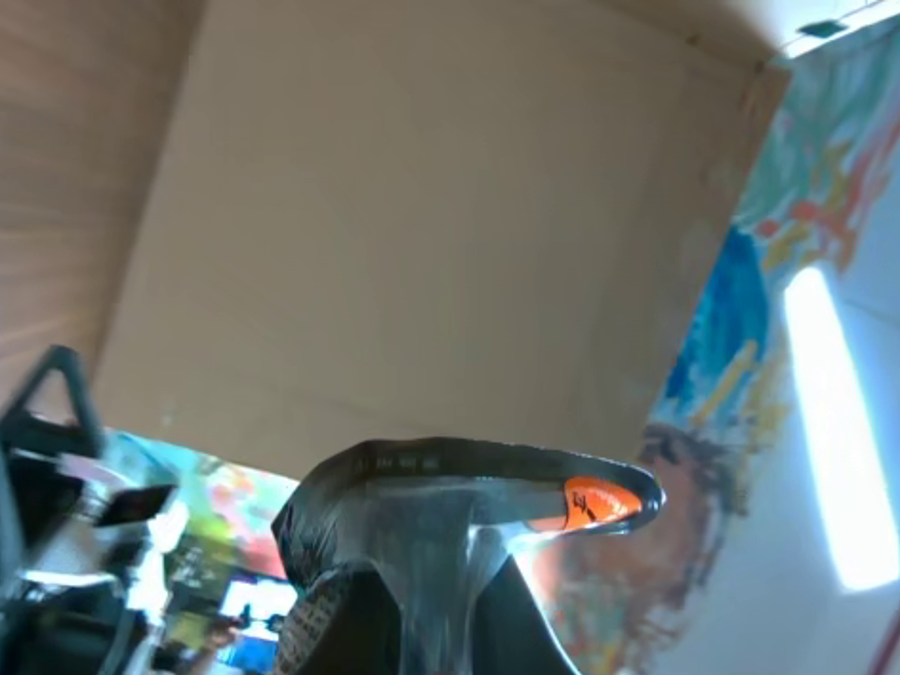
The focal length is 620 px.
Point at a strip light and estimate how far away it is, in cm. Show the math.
Pixel: (838, 429)
Endpoints: (801, 273), (873, 585)
Apparent span = √((873 - 801)² + (585 - 273)²) = 320 px
Physical span ≈ 107.0 cm
Distance = focal length · physical span / apparent span = 620 · 107.0 / 320 = 207.3 cm
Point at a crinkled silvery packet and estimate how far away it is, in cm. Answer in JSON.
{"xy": [441, 500], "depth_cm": 8.8}
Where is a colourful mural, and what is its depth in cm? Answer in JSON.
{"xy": [742, 327], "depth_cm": 232.9}
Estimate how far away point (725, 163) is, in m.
0.867
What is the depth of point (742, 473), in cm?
240.0
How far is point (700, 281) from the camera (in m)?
0.900
